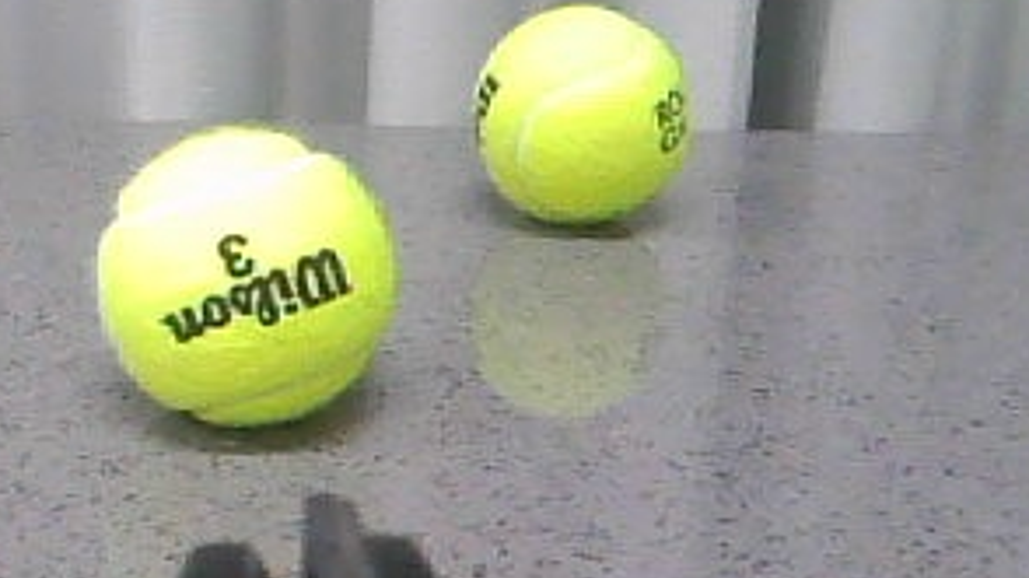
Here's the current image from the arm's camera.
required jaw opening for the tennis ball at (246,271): 6.4 cm
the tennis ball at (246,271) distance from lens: 36.5 cm
